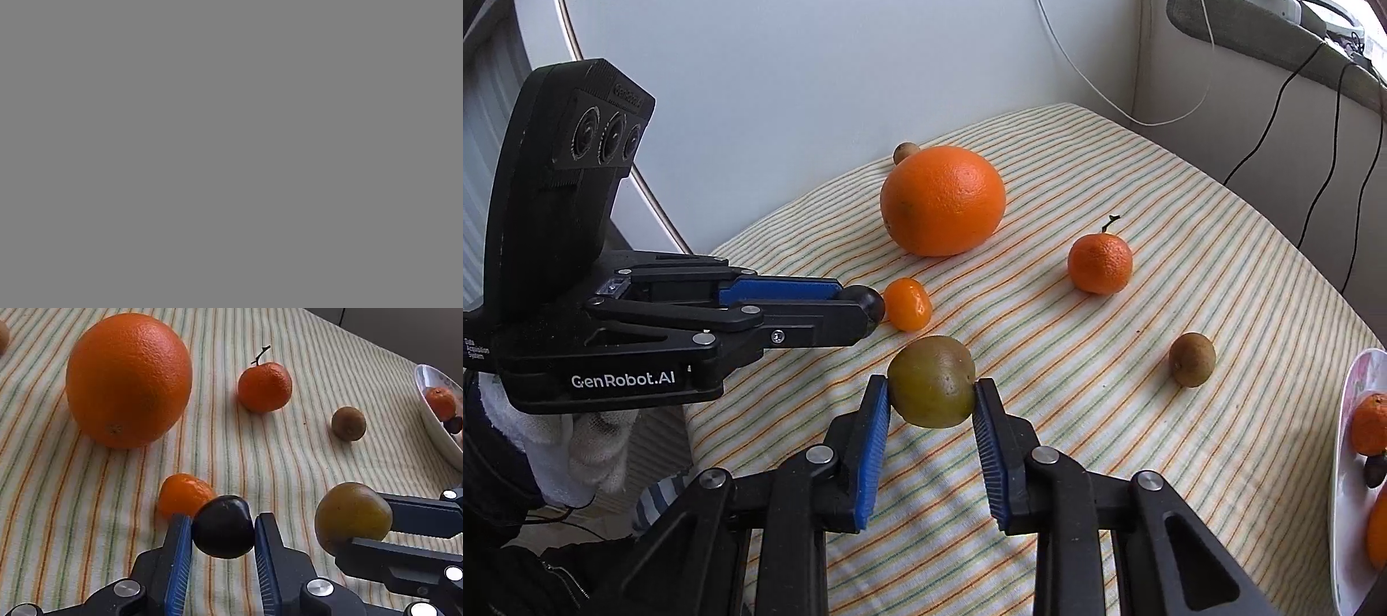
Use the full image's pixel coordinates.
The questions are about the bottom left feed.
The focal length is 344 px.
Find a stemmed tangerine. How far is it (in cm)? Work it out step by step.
Position in the image: (265, 386)
Edges: (245, 409), (282, 366)
Size in the image = √((282 - 245)² + (409 - 366)²) = 57 px
Real size ≈ 3.7 cm
Depth = focal length · real size / size in the image = 344 · 3.7 / 57 = 22.3 cm
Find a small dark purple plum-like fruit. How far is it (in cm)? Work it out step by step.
Position in the image: (223, 528)
Edges: (218, 497), (226, 559)
Size in the image = √((226 - 218)² + (559 - 497)²) = 63 px
Real size ≈ 2.3 cm
Depth = focal length · real size / size in the image = 344 · 2.3 / 63 = 12.6 cm
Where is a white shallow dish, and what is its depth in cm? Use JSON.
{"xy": [437, 427], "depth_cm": 27.4}
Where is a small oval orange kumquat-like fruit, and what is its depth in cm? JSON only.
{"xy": [183, 494], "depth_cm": 14.8}
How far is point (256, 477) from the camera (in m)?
0.19
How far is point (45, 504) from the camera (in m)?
0.14
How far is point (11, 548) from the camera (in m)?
0.12
